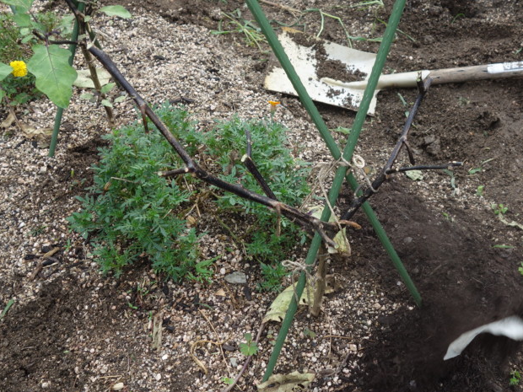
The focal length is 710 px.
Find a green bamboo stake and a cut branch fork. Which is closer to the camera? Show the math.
Green bamboo stake: pixel (80, 8), depth ≈ 129.4 cm
Cut branch fork: pixel (207, 176), depth ≈ 98.1 cm
Depths: 98.1 < 129.4
Closer: cut branch fork
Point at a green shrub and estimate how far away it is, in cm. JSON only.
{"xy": [160, 201], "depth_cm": 129.7}
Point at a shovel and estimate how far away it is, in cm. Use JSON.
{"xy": [407, 80], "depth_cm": 186.0}
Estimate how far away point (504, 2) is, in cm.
211.6
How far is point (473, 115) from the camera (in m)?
1.82
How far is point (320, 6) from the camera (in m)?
2.17
